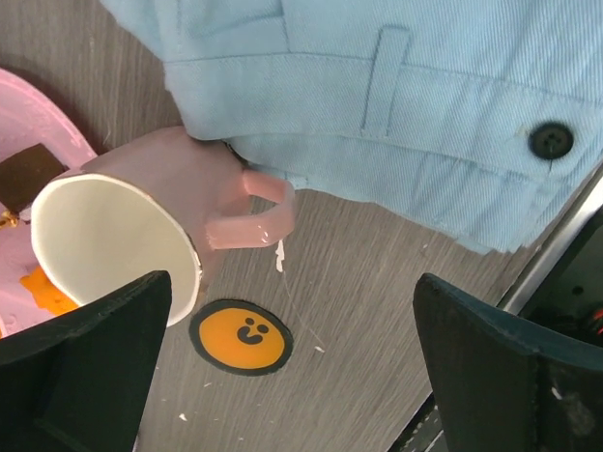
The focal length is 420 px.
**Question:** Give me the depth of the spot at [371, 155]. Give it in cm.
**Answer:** About 22.2 centimetres.

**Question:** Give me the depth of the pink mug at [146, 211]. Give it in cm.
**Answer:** About 17.2 centimetres.

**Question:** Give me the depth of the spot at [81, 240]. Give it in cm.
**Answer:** About 21.2 centimetres.

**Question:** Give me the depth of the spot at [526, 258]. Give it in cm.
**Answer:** About 26.4 centimetres.

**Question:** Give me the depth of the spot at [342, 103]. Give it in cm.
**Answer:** About 21.1 centimetres.

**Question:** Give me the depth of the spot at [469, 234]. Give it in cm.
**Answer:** About 22.1 centimetres.

